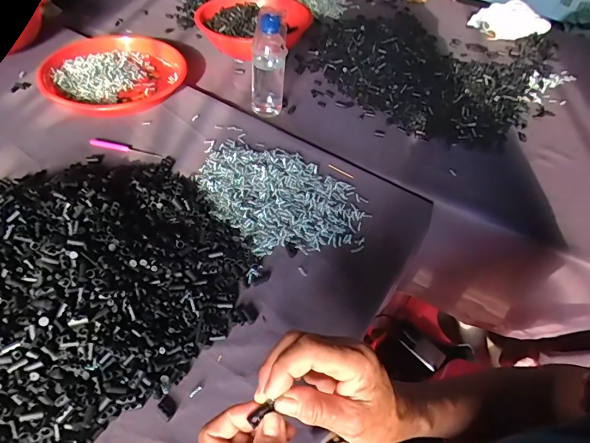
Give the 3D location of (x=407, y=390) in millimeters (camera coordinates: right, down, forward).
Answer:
(92, 138, 321)

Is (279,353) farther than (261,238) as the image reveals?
No

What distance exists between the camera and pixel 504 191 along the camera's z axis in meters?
0.64

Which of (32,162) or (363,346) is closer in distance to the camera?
(363,346)

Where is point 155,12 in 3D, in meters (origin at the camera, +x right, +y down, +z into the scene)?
(-0.348, -0.520, 0.965)

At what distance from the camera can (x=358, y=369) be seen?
0.882 feet

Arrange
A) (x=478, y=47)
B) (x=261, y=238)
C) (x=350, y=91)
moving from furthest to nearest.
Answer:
(x=478, y=47) → (x=350, y=91) → (x=261, y=238)

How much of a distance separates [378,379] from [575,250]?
466mm

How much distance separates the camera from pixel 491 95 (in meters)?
0.82

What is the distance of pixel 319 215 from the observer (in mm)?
565

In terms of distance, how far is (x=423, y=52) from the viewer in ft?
2.79

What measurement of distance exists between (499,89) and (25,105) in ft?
2.98

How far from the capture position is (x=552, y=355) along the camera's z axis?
73.7cm

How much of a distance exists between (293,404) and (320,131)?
0.54 m

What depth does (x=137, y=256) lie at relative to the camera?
44.0 cm

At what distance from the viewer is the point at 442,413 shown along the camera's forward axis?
1.016 ft

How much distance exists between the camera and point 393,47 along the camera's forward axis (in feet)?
2.65

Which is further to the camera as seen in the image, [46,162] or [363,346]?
[46,162]

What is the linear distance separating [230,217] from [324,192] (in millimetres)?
154

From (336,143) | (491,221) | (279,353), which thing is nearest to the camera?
(279,353)

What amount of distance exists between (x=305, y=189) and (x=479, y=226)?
0.27 m

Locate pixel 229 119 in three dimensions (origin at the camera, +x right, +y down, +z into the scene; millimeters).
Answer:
(-115, -178, 681)

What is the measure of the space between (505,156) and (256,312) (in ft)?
1.78
